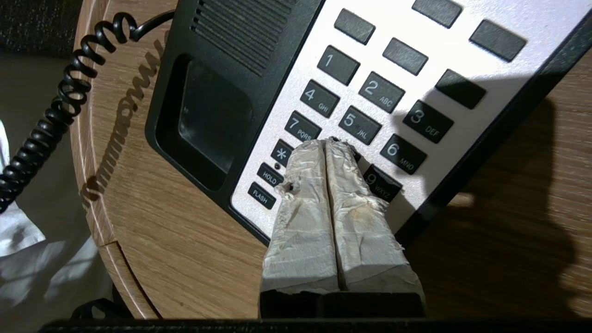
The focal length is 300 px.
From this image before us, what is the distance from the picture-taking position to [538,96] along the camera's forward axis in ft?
0.293

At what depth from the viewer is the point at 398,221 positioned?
0.115 metres

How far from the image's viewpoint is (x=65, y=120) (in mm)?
194

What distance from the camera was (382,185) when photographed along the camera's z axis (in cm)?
11.4

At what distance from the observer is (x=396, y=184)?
11.2 centimetres

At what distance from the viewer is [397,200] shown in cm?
11.4
